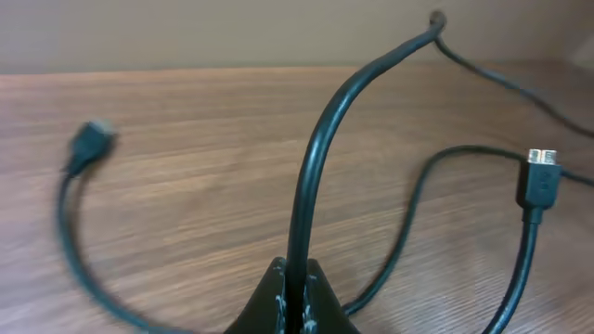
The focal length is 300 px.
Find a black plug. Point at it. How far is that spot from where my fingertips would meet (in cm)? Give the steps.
Where the fingertips would meet: at (294, 274), depth ≈ 9.5 cm
Black plug: at (91, 144), depth ≈ 22.0 cm
Forward = object depth − fingertip depth = 22.0 − 9.5 = 12.5 cm
Right of the fingertips ≈ -15.1 cm
Down from the fingertips ≈ -5.1 cm
Straight-line distance = √(forward² + right² + down²) = √(12.5² + (-15.1)² + (-5.1)²) = 20.3 cm
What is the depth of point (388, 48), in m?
0.432
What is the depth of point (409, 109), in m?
0.361
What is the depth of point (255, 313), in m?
0.061
